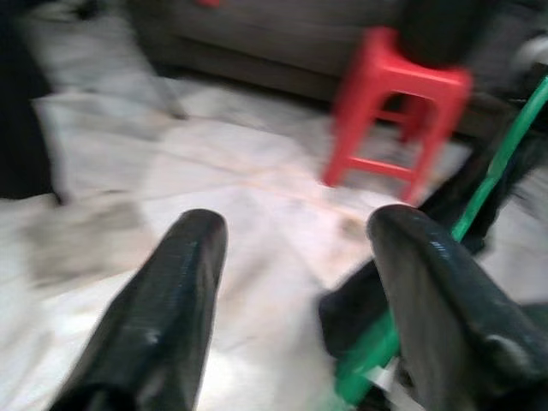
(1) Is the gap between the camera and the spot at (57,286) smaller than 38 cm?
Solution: no
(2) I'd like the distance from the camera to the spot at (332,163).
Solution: The range from the camera to the spot at (332,163) is 116.9 cm.
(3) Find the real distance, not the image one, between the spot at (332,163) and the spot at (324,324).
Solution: Measured point to point, the spot at (332,163) and the spot at (324,324) are 57.9 cm apart.
